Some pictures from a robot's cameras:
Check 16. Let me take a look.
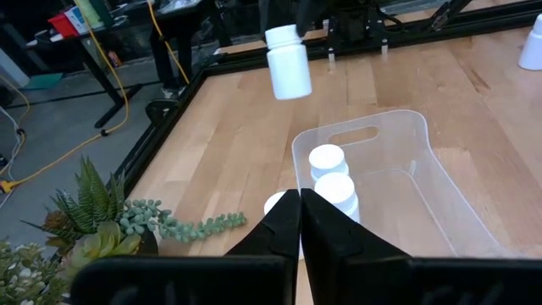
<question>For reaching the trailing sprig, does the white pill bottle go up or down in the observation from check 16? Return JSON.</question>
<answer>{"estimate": "down"}</answer>
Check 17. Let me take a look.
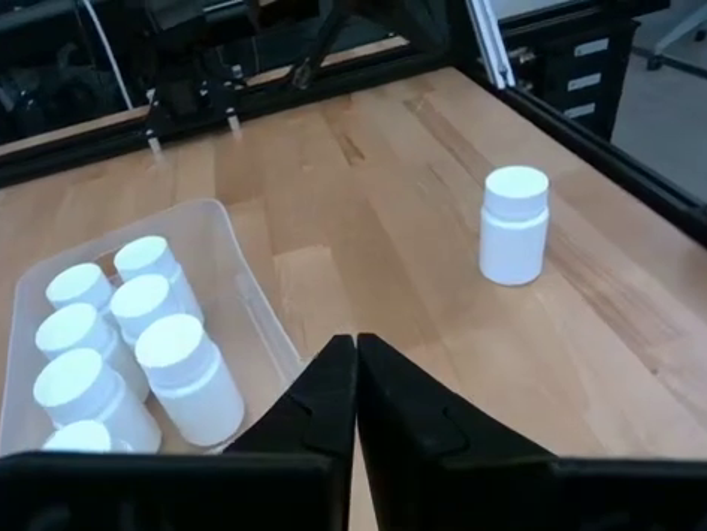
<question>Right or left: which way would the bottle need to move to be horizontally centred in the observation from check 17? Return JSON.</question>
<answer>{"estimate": "left"}</answer>
